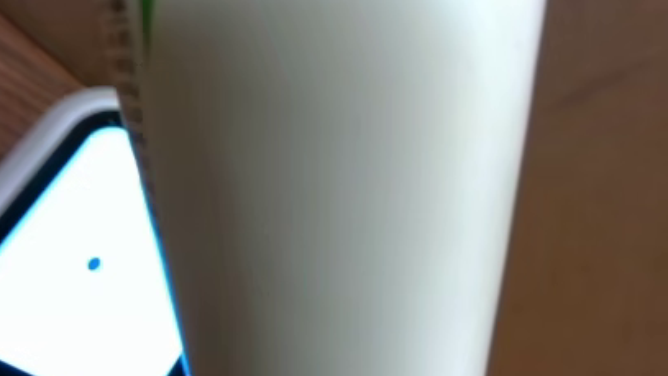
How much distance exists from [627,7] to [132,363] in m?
0.20

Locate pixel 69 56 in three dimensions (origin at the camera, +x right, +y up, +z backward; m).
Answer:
(-0.128, 0.064, -0.258)

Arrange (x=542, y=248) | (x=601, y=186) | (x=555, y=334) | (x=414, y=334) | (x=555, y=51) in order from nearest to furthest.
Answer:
(x=414, y=334)
(x=555, y=51)
(x=601, y=186)
(x=542, y=248)
(x=555, y=334)

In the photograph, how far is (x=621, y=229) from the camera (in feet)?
0.77

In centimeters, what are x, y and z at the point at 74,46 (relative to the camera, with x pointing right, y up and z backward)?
(-12.4, 6.8, -25.5)

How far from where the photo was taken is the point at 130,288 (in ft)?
0.55

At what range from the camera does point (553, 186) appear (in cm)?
23.1

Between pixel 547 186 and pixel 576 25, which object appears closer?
pixel 576 25

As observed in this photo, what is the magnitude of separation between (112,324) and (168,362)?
21 millimetres

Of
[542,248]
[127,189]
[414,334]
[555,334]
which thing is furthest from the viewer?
[555,334]

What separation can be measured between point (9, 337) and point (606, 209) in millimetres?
227

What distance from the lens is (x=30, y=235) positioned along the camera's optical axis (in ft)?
0.51

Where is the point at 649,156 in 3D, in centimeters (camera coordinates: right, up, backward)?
(12.5, 1.2, -20.6)

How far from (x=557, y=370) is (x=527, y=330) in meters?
0.04

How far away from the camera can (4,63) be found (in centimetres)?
24.1

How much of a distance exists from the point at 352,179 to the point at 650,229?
0.750ft

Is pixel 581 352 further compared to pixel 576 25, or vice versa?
pixel 581 352

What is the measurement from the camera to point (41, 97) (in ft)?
0.81

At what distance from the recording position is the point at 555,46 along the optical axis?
0.19m

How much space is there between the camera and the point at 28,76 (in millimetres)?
247

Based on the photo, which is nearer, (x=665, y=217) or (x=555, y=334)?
(x=665, y=217)

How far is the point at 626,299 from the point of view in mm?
266
